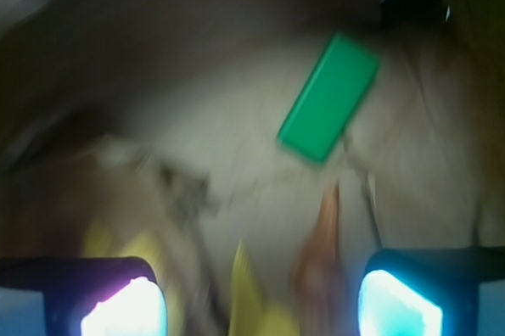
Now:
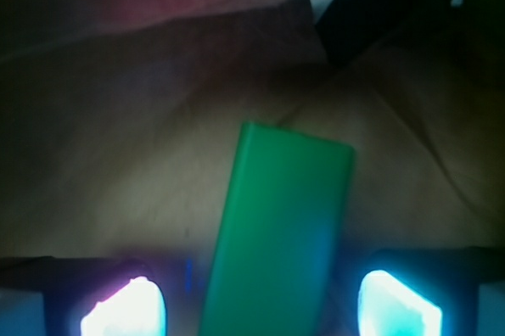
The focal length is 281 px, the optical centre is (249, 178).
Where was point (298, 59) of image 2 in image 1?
[375, 8]
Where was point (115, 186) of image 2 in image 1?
[256, 42]
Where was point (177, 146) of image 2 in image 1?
[296, 32]
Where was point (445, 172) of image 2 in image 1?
[433, 94]
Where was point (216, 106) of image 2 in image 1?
[323, 18]
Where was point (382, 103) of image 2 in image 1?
[412, 46]
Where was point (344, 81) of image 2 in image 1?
[396, 28]
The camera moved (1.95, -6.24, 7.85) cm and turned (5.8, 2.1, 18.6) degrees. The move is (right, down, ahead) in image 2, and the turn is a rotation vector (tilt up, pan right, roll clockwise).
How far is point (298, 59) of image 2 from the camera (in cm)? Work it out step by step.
Match in image 1: (375, 8)
Lens distortion: too large to triangulate
Estimated depth ≈ 9.3 cm
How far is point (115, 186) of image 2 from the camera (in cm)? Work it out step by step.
Match in image 1: (256, 42)
Lens distortion: small
Without the rotation = (256, 42) rotated by (-5.8, -2.1, -18.6) degrees = (208, 81)
Shift in y = 81 − 186 = -105 px
Pixels from centre = 81 − 178 = -97 px
Depth = (focal length × move down − pixels from centre × move ahead) ÷ shift = (281 × (-6.24) − (-97) × 7.85) ÷ (-105) = (-1753.44 − (-761.45)) ÷ (-105) = -991.99 ÷ (-105) = 9.4 cm
